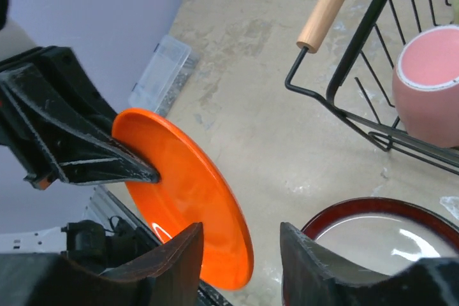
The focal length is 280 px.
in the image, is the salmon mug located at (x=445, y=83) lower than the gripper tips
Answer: no
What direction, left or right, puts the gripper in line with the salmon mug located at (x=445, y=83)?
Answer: right
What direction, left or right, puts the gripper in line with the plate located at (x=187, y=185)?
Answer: left
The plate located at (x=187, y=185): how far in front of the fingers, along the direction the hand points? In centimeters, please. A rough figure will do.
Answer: 6
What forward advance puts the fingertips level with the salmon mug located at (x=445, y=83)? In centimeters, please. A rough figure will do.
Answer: 10
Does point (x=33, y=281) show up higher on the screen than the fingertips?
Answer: no
